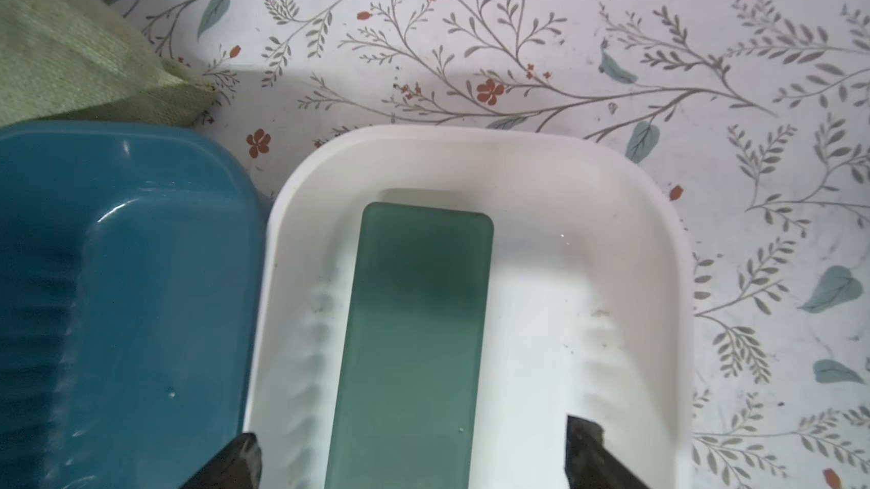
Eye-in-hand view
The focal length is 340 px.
Tell me if the tool tip is pointed at the dark green pencil case at (405, 374) with no more than 10 mm of miss.
Options: No | Yes
No
With depth held fixed, what translation aligns the gripper with the white bin at (632, 278)?
Options: left 97 mm and up 13 mm | right 97 mm and up 13 mm
right 97 mm and up 13 mm
Along the approach direction, how far must the gripper still advance to reach the white bin at (632, 278)?
Options: 119 mm | 72 mm
72 mm
Looking at this photo, what's the depth of the dark green pencil case at (405, 374)?
Options: 286 mm | 168 mm | 98 mm | 489 mm
168 mm
